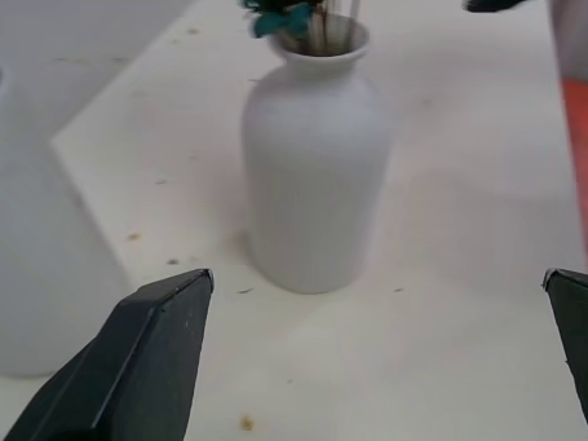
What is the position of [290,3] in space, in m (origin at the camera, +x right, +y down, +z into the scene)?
(-0.001, -0.085, 0.204)

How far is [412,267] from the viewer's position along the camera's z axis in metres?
0.321

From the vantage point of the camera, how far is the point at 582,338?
0.087m

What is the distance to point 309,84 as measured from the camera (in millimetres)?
227

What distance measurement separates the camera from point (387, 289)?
0.309m

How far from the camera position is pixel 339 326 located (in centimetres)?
29.1

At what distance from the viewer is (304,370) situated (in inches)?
10.72

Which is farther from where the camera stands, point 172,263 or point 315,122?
point 172,263

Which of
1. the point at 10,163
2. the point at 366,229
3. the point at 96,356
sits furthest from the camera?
the point at 366,229

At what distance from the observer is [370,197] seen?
257 millimetres

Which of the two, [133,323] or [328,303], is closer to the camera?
[133,323]

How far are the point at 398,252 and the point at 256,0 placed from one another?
184 millimetres

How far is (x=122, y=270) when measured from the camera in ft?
0.980

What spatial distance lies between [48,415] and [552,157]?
42.5 centimetres

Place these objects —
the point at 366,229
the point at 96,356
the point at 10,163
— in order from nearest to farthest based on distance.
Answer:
1. the point at 96,356
2. the point at 10,163
3. the point at 366,229

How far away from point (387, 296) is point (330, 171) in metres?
0.105

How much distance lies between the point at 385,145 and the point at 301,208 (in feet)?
0.168

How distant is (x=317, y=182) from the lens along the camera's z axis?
0.242 meters

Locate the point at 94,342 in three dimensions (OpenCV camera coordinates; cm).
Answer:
(-2.8, 1.7, 7.2)

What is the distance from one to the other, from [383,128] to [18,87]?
0.152 meters

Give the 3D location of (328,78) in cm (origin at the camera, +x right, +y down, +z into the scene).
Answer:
(1.5, -6.2, 22.3)

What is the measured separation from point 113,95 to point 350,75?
293 mm
